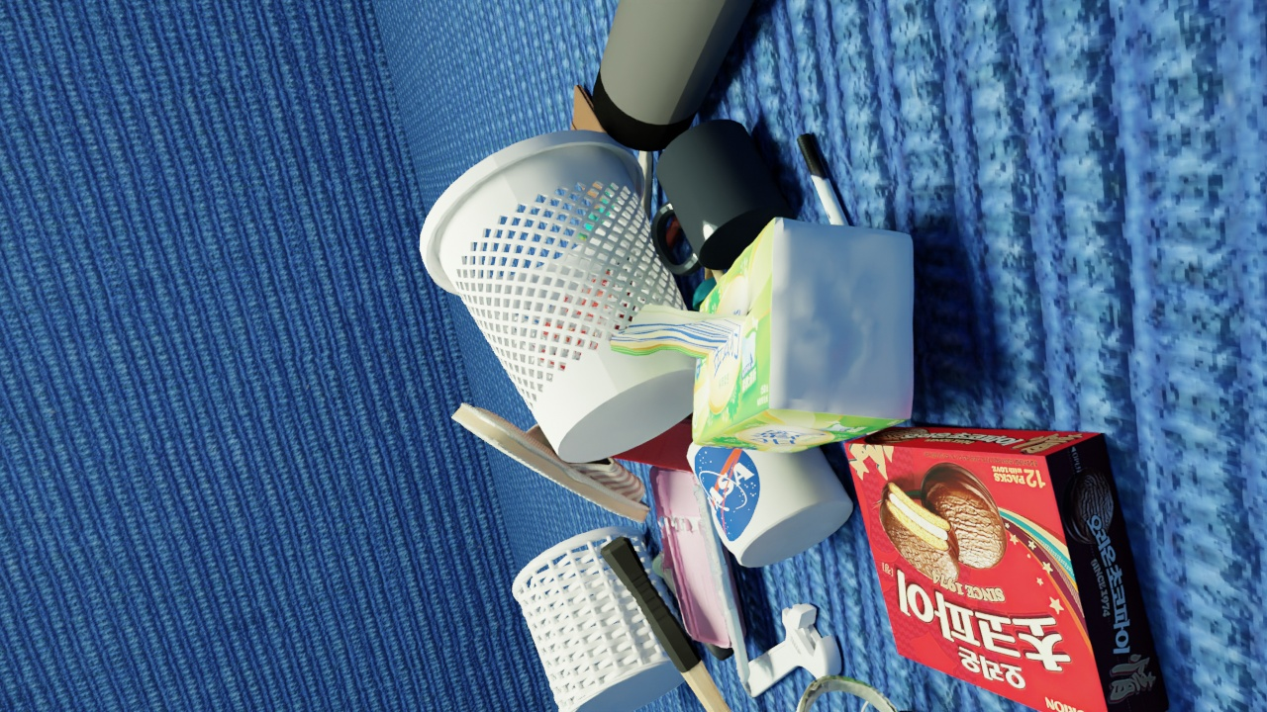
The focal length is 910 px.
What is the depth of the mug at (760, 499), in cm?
67.9
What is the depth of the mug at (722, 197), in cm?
64.3
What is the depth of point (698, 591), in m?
0.88
